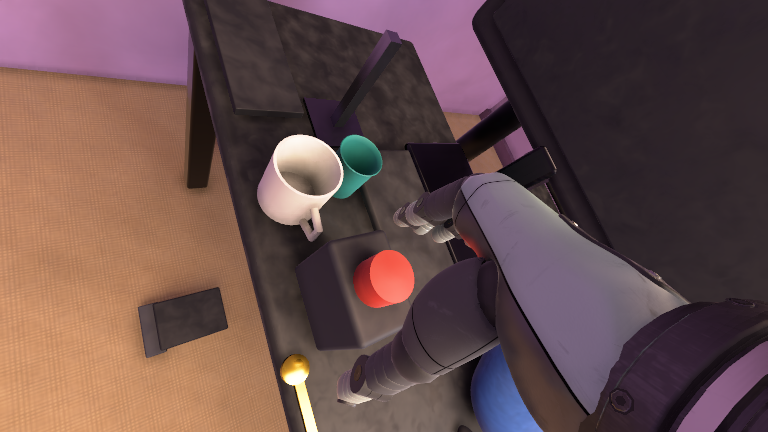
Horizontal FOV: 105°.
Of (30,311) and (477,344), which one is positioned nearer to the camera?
(477,344)

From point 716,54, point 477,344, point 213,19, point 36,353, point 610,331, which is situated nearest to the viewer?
point 610,331

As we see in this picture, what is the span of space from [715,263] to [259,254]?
607 millimetres

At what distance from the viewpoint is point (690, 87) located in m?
0.374

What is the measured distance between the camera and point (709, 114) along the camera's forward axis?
1.196ft

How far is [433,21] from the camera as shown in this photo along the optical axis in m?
1.404

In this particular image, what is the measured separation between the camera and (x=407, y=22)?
1.357 m

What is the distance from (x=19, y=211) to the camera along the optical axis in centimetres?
86.7

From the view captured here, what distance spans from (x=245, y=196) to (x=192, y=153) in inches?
24.56

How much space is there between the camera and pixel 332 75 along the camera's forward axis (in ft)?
2.188

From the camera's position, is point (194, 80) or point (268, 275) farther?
point (194, 80)

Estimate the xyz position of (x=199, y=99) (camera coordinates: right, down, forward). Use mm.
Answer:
(-456, -288, 739)

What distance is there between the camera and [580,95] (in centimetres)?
46.6

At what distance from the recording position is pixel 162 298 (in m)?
0.968

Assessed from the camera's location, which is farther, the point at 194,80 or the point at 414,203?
the point at 194,80

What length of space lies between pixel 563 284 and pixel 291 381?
16.39 inches

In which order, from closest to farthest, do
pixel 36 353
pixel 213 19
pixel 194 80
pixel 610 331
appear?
1. pixel 610 331
2. pixel 213 19
3. pixel 194 80
4. pixel 36 353

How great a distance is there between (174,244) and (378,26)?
1206 mm

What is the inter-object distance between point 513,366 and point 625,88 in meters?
0.510

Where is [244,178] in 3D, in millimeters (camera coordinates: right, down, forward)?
(-221, -59, 473)

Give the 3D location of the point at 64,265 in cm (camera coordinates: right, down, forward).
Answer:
(-93.5, 14.5, 87.6)

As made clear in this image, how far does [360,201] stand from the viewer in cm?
57.9

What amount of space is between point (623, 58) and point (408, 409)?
0.609 m
